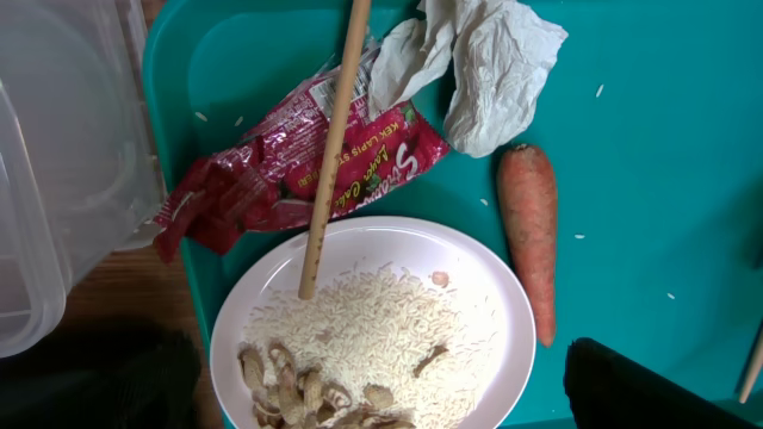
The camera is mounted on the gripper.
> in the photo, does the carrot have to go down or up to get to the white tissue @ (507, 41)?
Up
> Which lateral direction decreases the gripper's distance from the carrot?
Right
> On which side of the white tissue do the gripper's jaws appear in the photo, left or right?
Left
